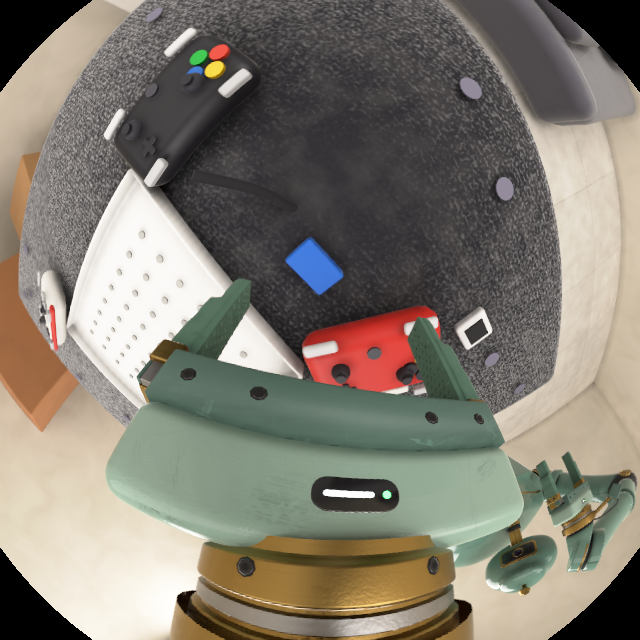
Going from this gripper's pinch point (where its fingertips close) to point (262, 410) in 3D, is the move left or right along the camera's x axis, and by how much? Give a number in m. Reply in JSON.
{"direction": "left", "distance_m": 0.023}

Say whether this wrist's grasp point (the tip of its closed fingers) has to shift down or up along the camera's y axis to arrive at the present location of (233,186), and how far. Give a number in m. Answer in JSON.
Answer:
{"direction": "up", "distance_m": 0.104}

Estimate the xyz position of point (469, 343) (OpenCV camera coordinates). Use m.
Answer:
(0.209, 0.033, 0.284)

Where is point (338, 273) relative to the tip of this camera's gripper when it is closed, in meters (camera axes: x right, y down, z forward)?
(0.010, -0.043, 0.091)

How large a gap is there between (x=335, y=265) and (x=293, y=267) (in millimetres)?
44

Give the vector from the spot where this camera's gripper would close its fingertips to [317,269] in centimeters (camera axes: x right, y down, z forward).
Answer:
(-1.2, -4.7, 9.0)

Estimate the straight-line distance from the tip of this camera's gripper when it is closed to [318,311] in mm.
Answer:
133

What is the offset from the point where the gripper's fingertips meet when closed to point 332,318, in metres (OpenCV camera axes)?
(0.006, 0.004, 0.137)

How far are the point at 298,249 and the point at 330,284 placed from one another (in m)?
0.050

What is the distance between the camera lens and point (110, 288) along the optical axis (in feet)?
0.900

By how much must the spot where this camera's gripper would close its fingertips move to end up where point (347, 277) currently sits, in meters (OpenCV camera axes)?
(0.021, -0.042, 0.108)

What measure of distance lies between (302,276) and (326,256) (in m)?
0.033

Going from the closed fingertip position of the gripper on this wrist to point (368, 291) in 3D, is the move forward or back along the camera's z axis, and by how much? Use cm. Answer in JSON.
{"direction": "forward", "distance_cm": 11.5}

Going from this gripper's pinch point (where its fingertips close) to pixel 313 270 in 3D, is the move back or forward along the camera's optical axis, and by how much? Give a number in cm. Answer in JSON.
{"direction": "forward", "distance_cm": 9.0}

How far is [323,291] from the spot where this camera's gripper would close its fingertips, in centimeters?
10.6

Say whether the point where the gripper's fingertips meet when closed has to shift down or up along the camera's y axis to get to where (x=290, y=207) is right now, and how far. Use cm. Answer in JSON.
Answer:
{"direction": "up", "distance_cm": 10.6}

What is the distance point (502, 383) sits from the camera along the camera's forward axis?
0.342m

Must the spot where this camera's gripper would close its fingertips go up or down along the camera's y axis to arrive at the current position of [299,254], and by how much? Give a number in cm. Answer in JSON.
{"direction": "up", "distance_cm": 6.1}

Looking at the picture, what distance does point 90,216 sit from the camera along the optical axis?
216mm

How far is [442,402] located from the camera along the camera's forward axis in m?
0.067
